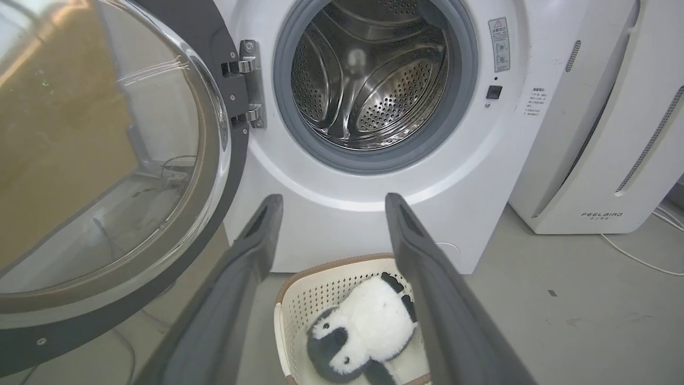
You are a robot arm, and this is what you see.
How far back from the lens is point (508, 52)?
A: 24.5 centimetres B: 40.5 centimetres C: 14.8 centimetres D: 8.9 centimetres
B: 40.5 centimetres
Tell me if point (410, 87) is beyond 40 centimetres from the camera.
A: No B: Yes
B: Yes
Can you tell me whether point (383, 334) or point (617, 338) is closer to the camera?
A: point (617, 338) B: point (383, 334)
B: point (383, 334)
